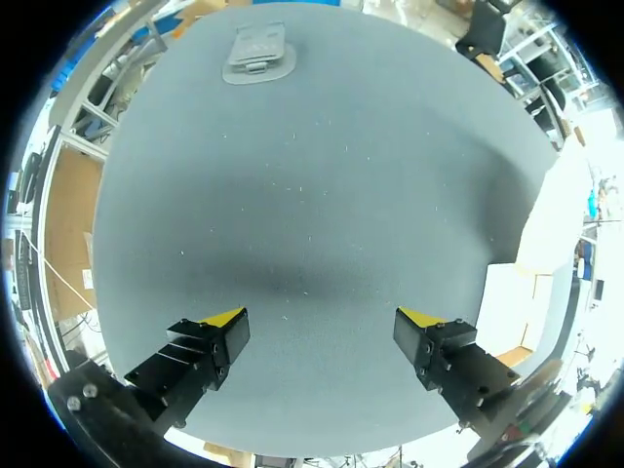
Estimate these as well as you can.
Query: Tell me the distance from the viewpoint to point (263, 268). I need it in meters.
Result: I'd say 0.159 meters.
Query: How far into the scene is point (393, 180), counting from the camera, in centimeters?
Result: Its depth is about 17.4 centimeters.
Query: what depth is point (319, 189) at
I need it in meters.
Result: I'd say 0.165 meters.
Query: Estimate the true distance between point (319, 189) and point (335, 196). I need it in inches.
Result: Roughly 0.6 inches in a straight line.
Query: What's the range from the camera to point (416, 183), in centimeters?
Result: Roughly 17.7 centimeters from the viewpoint.
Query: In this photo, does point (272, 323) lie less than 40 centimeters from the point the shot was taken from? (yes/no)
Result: Yes
